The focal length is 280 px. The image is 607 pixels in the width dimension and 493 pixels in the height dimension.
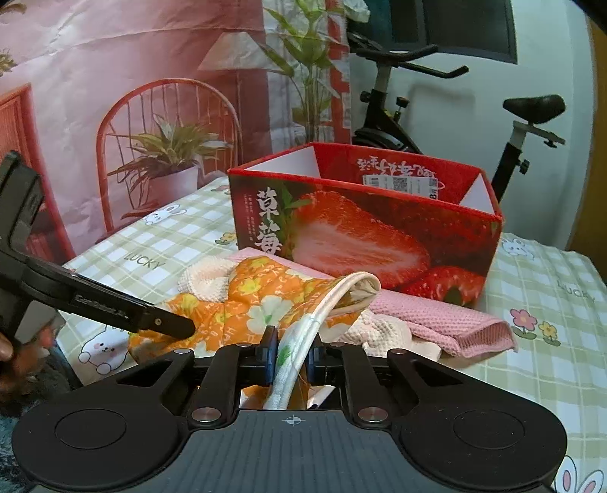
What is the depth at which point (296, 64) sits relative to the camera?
753mm

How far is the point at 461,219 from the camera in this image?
0.209m

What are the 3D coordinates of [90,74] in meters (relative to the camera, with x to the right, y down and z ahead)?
(-0.451, -0.430, 0.400)

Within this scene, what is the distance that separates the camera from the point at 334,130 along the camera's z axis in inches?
38.51

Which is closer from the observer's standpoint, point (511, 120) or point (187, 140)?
point (187, 140)

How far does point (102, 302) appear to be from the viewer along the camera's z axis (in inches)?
5.48

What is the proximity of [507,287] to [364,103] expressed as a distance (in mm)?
1092

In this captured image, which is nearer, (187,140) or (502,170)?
(187,140)

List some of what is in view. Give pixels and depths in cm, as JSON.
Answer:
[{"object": "exercise bike", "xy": [377, 109], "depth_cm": 100.3}, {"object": "pink towel", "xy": [448, 319], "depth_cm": 22.8}]

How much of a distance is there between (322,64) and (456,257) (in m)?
0.916

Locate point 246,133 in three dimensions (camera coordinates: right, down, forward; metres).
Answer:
(-0.130, -0.389, 0.766)

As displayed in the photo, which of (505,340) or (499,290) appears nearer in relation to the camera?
(505,340)

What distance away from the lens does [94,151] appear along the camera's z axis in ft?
1.634

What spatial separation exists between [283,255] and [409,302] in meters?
0.161

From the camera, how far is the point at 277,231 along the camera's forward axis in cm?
33.1

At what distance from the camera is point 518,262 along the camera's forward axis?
1.154 feet

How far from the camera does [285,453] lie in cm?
4.6

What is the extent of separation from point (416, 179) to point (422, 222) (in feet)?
0.739
